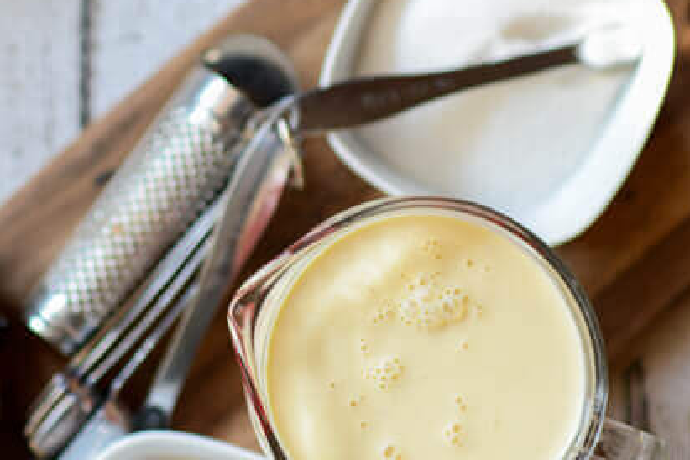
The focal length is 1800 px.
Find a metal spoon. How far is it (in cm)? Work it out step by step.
Pixel: (445, 83)
Opposite edges: (287, 116), (637, 39)
Size in the image = sqrt((637 - 287)^2 + (116 - 39)^2) = 358 px
Actual size: about 12.7 cm
Depth = focal length * actual size / size in the image = 1800 * 12.7 / 358 = 63.9 cm
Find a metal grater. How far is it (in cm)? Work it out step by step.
Pixel: (153, 197)
Opposite edges: (46, 338), (267, 42)
Size in the image = sqrt((267 - 46)^2 + (338 - 42)^2) = 369 px
Actual size: about 13.4 cm
Depth = focal length * actual size / size in the image = 1800 * 13.4 / 369 = 65.4 cm
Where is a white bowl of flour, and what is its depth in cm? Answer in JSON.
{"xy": [489, 17], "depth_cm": 65.8}
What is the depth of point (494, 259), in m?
0.581
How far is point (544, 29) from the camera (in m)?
0.662
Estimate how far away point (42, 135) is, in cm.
71.2
